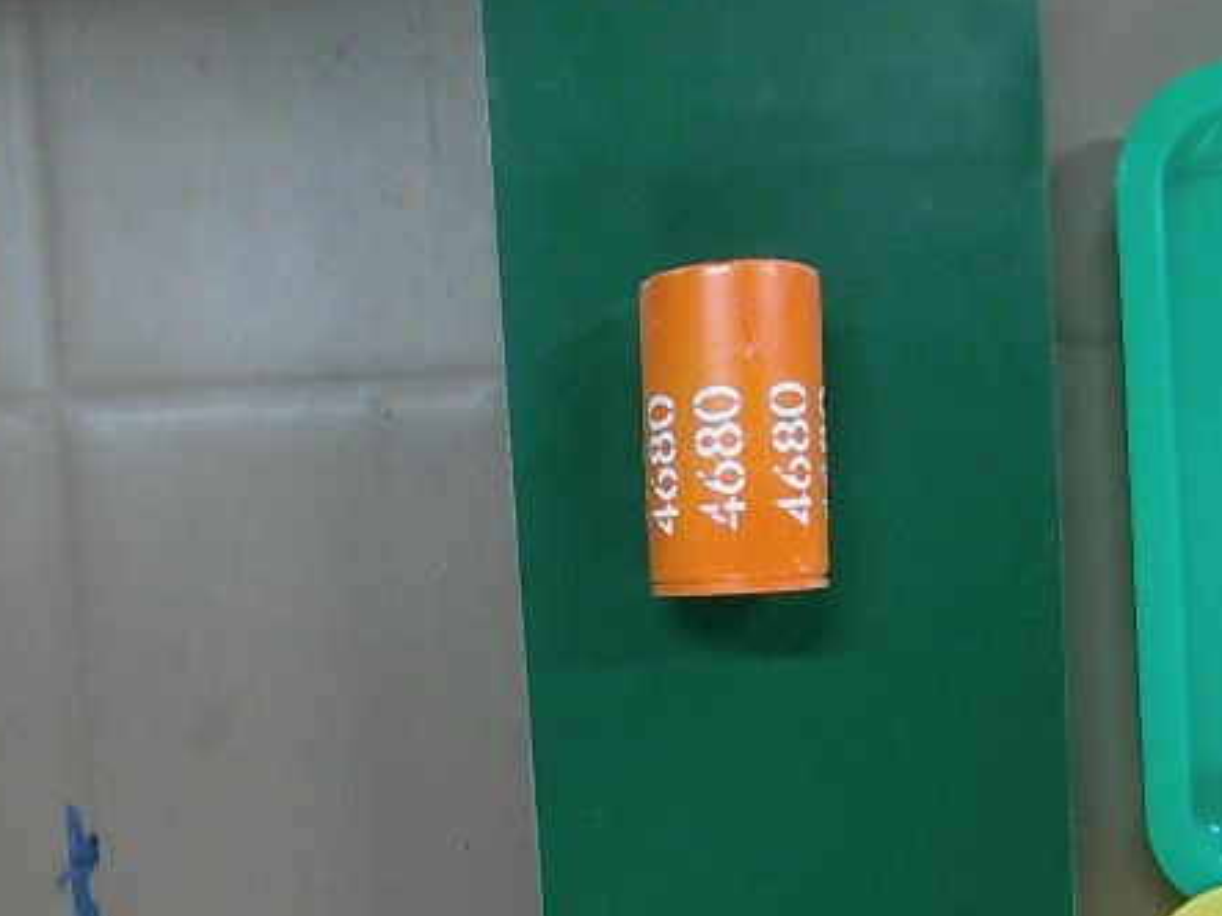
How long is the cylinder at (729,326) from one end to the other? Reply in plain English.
The actual length of the cylinder at (729,326) is close to 8.2 cm.
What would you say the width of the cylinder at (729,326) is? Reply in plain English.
The estimated width of the cylinder at (729,326) is 4.6 cm.
